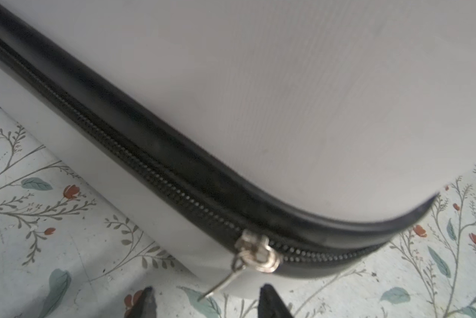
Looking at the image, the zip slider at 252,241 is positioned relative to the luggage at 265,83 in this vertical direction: down.
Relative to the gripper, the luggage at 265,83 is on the right.
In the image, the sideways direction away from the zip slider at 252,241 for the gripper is left.
